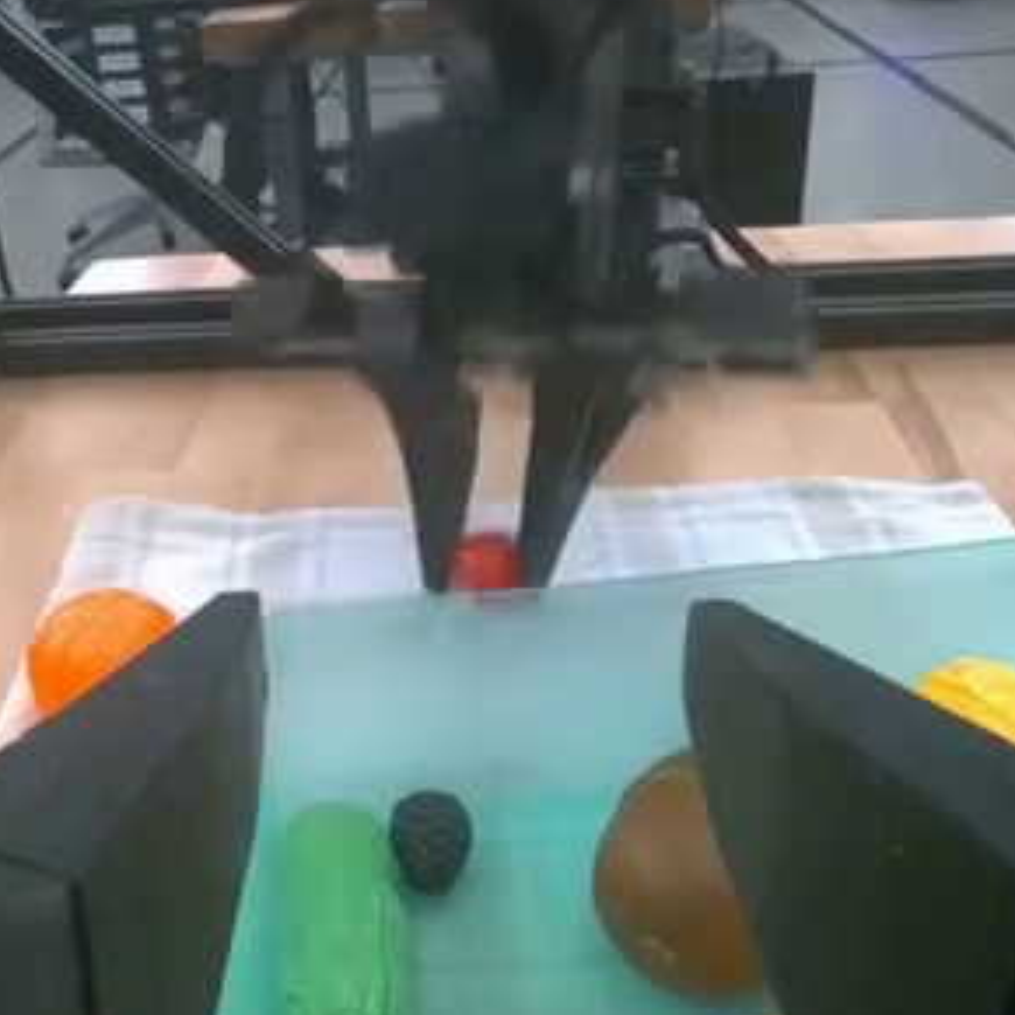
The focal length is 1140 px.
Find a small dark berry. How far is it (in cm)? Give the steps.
Position in the image: (428, 824)
Endpoints: (430, 792), (430, 894)
Apparent size = 894 - 792 = 102 px
Physical size ≈ 2.6 cm
Distance from the camera = focal length * physical size / apparent size = 1140 * 2.6 / 102 = 29.1 cm
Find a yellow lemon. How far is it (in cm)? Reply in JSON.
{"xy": [988, 694], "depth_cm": 29.1}
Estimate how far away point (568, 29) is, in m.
0.32
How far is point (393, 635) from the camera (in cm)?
32.1
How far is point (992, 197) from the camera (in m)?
3.08
